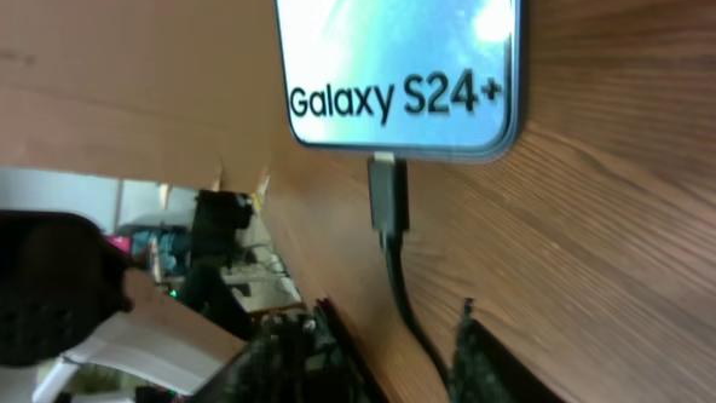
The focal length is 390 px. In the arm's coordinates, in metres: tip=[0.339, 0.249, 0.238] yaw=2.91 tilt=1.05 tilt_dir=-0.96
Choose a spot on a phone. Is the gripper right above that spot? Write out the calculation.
Phone: pixel (402, 44)
Going straight down, the gripper lands at: (701, 294)
Gap right in the picture ≈ 0.017 m (as if seen from straight overhead; perspective puts the point's pixel left of the landing spot)
Gap up in the picture ≈ 0.067 m
Picture right, in the arm's axes = (cos(yaw), sin(yaw)) = (cos(2.91), sin(2.91)) = (-0.973, 0.230)
Picture up, in the arm's axes = (-sin(yaw), cos(yaw)) = (-0.230, -0.973)
Move = gap right × picture right + gap up × picture up = 0.017 × (-0.973, 0.230) + 0.067 × (-0.230, -0.973) = (-0.032, -0.061) m
New position = tip + move = (0.339, 0.249) + (-0.032, -0.061) = (0.307, 0.188) m
Distance to move = √((-0.032)² + (-0.061)²) = 0.069 m
Lined up (within 0.02 m)? 0.069 ≥ 0.02, so no
